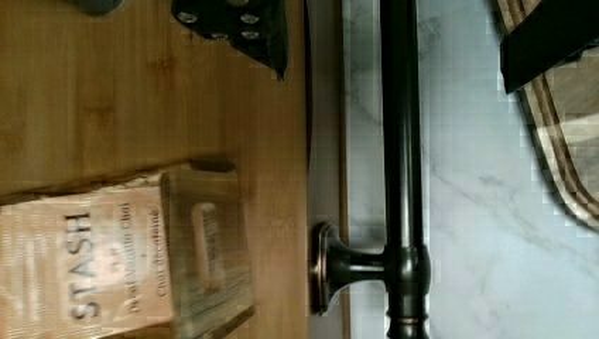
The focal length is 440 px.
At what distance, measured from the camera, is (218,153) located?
239mm

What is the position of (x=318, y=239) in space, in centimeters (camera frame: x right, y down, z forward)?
(0.7, 4.3, 24.9)

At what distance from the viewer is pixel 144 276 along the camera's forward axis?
203mm

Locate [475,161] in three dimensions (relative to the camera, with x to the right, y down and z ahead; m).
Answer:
(0.126, -0.002, 0.325)

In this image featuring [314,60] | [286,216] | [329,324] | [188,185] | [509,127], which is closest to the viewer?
[188,185]

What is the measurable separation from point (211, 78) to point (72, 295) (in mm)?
127

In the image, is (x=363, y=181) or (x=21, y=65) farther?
(x=363, y=181)

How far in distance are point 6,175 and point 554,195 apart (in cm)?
36.8

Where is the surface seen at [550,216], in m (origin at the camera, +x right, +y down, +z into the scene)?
(0.173, 0.037, 0.309)

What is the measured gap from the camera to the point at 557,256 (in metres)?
0.307

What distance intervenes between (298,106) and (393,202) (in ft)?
0.271

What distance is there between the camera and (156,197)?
0.677ft

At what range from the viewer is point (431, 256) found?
1.085ft

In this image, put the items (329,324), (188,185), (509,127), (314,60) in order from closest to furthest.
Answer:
(188,185) → (314,60) → (329,324) → (509,127)

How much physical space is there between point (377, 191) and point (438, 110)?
0.077 metres

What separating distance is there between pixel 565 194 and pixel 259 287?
0.212 metres

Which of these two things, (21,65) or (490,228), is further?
(490,228)

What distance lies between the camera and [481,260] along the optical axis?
0.321 meters

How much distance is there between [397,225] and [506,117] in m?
0.131

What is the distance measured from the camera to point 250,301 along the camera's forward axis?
22.6 centimetres

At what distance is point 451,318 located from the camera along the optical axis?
0.326 metres

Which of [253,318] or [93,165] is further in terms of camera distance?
[93,165]

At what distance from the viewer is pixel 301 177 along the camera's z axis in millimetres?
227
